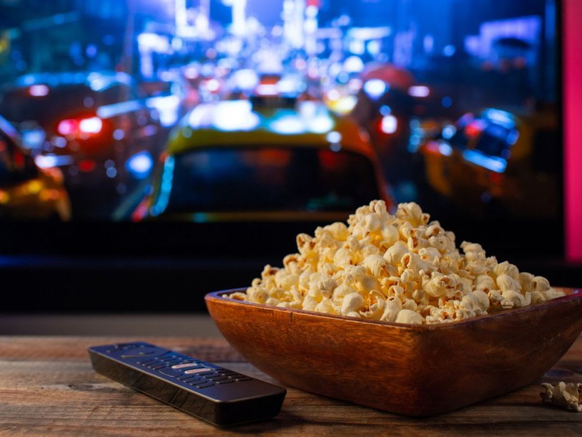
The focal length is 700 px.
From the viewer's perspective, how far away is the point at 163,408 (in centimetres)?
60

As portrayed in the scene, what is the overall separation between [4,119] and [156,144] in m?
0.74

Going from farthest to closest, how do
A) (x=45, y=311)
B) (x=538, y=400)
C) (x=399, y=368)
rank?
(x=45, y=311) > (x=538, y=400) > (x=399, y=368)

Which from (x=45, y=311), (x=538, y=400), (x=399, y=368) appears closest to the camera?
(x=399, y=368)

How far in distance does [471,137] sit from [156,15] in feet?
5.05

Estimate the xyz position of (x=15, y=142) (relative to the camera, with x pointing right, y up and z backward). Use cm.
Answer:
(-129, 36, -323)

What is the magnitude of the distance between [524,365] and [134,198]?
2.77 m

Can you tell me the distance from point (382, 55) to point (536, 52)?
69 centimetres

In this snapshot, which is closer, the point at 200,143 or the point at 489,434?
the point at 489,434

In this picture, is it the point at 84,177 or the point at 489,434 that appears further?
the point at 84,177

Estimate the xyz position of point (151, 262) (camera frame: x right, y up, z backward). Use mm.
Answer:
(-590, -186, -2938)

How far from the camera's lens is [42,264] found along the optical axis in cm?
285

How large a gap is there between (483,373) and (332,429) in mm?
132

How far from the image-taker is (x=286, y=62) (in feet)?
10.6

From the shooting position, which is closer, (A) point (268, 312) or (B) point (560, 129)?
(A) point (268, 312)

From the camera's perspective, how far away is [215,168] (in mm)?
3152

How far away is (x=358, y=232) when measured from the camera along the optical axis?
0.68 m

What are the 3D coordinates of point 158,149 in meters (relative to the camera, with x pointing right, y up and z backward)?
(-0.61, 0.32, -3.19)

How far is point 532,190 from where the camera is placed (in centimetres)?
322

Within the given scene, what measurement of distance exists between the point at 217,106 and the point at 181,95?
178mm

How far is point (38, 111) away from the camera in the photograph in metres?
3.25

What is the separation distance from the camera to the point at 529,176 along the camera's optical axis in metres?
3.22

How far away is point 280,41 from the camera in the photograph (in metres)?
3.22
